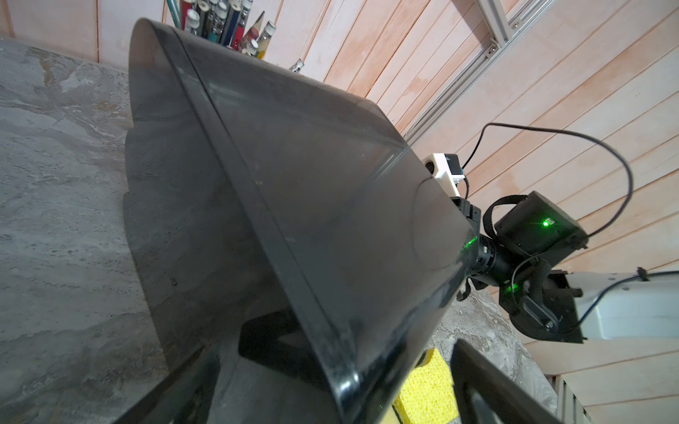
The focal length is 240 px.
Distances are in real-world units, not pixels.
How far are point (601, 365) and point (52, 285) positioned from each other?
92.6cm

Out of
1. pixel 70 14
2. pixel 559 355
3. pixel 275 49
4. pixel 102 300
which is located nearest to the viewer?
pixel 102 300

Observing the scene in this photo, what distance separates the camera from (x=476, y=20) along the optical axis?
0.550 metres

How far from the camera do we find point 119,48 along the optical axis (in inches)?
12.52

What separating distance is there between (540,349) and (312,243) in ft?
2.642

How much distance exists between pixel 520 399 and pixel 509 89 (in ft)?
2.564

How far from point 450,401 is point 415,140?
2.214 ft

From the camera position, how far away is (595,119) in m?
0.524

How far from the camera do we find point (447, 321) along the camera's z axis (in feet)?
1.412

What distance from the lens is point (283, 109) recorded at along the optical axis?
129 millimetres

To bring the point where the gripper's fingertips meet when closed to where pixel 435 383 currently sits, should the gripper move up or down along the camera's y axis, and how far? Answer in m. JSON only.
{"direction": "down", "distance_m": 0.147}

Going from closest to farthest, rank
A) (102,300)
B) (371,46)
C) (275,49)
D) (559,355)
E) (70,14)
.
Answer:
1. (102,300)
2. (70,14)
3. (275,49)
4. (371,46)
5. (559,355)

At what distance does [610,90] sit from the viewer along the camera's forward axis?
50.7cm

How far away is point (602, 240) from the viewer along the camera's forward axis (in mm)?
525

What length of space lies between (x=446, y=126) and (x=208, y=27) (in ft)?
2.398

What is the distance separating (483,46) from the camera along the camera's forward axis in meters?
0.620

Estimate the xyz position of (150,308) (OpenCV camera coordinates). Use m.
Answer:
(-0.147, 0.069, 0.191)

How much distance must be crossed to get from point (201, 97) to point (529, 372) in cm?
71.1

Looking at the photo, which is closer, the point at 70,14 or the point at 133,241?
the point at 133,241

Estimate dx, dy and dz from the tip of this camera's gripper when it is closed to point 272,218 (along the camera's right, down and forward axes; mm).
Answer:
(-22, -50, -11)

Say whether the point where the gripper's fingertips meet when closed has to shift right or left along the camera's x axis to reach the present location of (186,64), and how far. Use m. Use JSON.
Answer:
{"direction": "left", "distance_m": 0.067}

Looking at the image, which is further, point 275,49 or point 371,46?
point 371,46

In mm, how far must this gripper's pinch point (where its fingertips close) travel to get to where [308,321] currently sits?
35

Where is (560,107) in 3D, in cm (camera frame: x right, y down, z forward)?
(53.6, -24.2, 56.0)

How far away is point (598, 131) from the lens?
52.2 centimetres

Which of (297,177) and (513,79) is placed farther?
(513,79)

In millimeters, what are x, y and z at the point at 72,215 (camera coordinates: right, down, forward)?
(-222, -2, 202)
